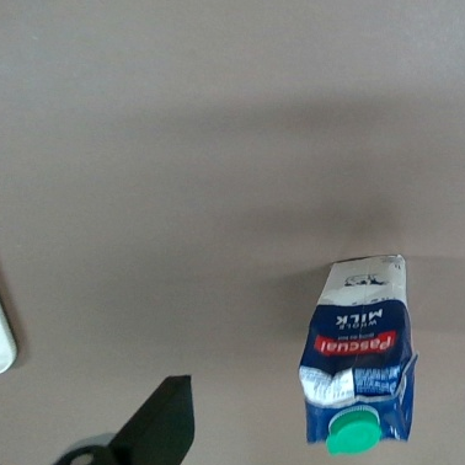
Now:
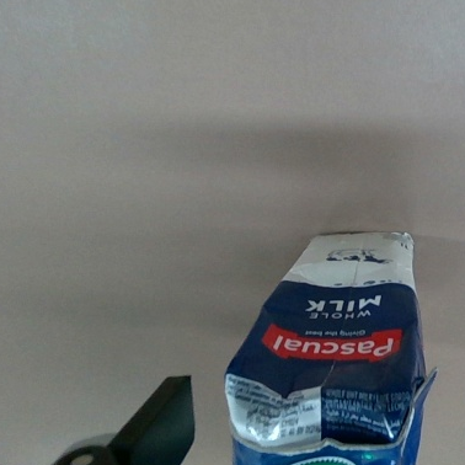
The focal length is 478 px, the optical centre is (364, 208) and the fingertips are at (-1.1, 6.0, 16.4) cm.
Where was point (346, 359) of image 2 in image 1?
[364, 352]
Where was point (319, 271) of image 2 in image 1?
[341, 295]
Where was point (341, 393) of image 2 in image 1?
[363, 370]
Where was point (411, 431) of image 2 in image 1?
[406, 389]
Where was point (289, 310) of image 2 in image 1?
[326, 324]
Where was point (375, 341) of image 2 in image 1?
[380, 339]
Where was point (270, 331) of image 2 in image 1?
[317, 339]
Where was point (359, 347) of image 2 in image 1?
[371, 344]
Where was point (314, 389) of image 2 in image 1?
[348, 370]
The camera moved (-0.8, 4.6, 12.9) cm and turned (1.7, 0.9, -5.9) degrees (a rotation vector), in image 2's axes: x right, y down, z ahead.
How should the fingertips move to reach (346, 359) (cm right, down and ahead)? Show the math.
Same point in image 1: (364, 352)
Lens distortion: small
With the camera's turn undone = (364, 352) rotated by (-1.7, -0.9, 5.9) degrees = (341, 366)
Parallax in y = 366 - 359 = 7 px, too small to triangulate
Depth ≈ 17.5 cm
Right of the camera = (x - centre x) · depth / focal length = (346 - 364) · 17.5 / 478 = -0.7 cm
Down from the camera = (y - centre y) · depth / focal length = (359 - 208) · 17.5 / 478 = 5.5 cm
Offset = (right, down, depth) - fingertips = (-0.7, 5.5, 17.5) - (-1.1, 6.0, 16.4) = (0.4, -0.5, 1.1) cm
Between the fingers? maybe
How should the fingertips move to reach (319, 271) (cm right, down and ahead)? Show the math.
Same point in image 1: (341, 295)
Lens distortion: small
With the camera's turn undone = (341, 295) rotated by (-1.7, -0.9, 5.9) degrees = (324, 307)
Parallax in y = 307 - 271 = 36 px
Pixels from centre = 307 - 208 = 99 px
Depth = (focal length · move down - pixels from centre · move ahead) / parallax = (478 · 4.6 - 99 · 12.9) / 36 = (2198.8 - 1277.1) / 36 = 921.7 / 36 = 25.6 cm
Right of the camera = (x - centre x) · depth / focal length = (319 - 364) · 25.6 / 478 = -2.4 cm
Down from the camera = (y - centre y) · depth / focal length = (271 - 208) · 25.6 / 478 = 3.4 cm
Offset = (right, down, depth) - fingertips = (-2.4, 3.4, 25.6) - (-1.1, 6.0, 16.4) = (-1.3, -2.6, 9.2) cm
Between the fingers? no
